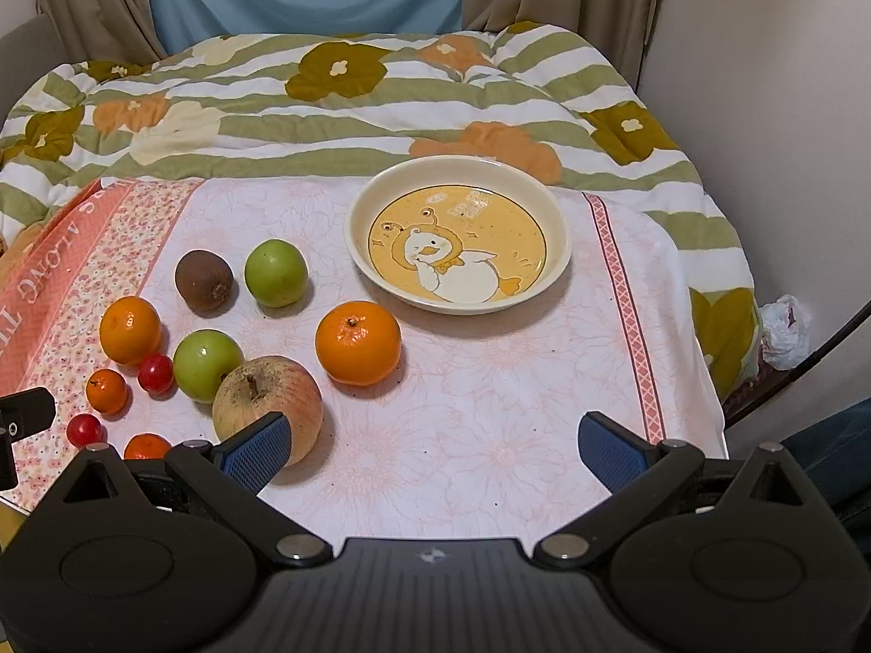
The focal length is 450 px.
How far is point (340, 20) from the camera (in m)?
1.309
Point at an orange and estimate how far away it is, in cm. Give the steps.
Pixel: (358, 339)
Edges: (315, 343), (401, 343)
Apparent size = 401 − 315 = 86 px
Actual size ≈ 5.9 cm
Distance = focal length × actual size ÷ apparent size = 450 × 5.9 ÷ 86 = 30.9 cm
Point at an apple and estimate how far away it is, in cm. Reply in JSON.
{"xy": [204, 355], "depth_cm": 28.4}
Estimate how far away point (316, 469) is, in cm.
28.2
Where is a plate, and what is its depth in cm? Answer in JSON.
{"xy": [462, 236], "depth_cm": 41.0}
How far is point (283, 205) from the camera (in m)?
0.443
